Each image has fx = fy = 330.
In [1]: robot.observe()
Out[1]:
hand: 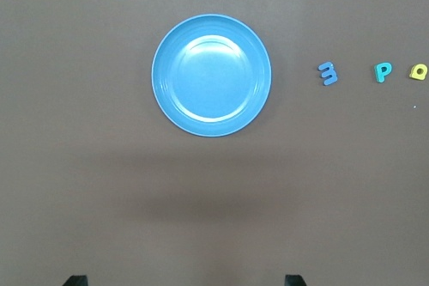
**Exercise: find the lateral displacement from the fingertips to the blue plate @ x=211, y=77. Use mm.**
14 right

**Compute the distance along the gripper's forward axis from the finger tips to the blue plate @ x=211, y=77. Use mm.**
416

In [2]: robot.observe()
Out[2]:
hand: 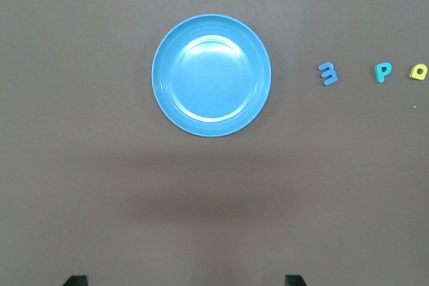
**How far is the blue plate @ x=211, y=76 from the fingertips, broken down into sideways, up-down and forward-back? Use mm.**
14 right, 163 up, 416 forward

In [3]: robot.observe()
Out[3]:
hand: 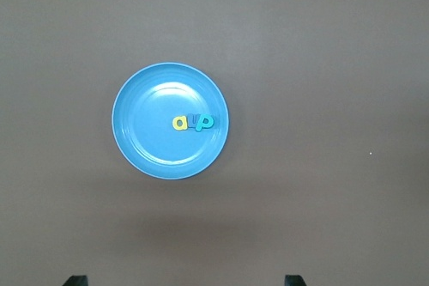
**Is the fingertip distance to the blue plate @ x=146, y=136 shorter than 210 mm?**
no

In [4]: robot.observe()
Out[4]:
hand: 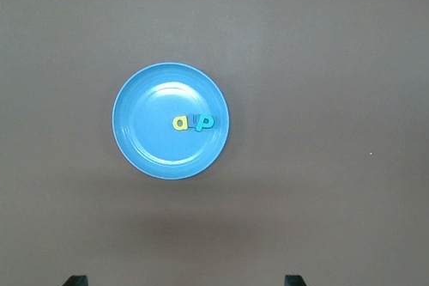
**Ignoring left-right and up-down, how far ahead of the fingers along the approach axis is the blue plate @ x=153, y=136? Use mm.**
425

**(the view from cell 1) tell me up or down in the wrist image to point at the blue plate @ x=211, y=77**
up

